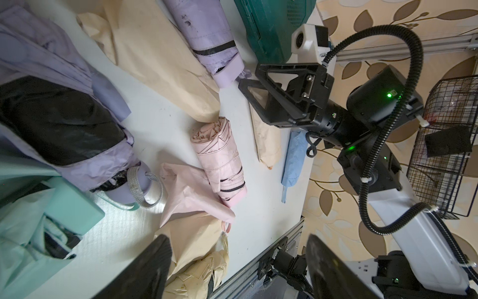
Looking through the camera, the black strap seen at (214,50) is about 0.208 m away.
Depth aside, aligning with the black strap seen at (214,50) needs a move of 0.030 m left and 0.097 m up.
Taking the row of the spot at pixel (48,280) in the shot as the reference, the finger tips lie above it.
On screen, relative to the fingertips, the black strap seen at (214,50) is higher.
